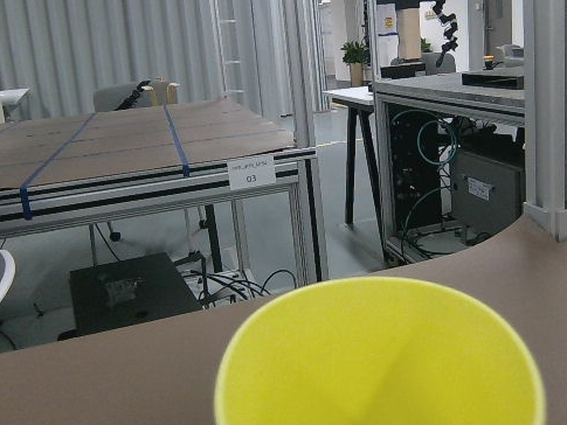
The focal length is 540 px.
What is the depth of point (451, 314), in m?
0.19
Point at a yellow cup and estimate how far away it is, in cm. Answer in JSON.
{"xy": [324, 335], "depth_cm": 18.9}
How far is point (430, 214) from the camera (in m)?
2.49
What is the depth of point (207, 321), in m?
0.32
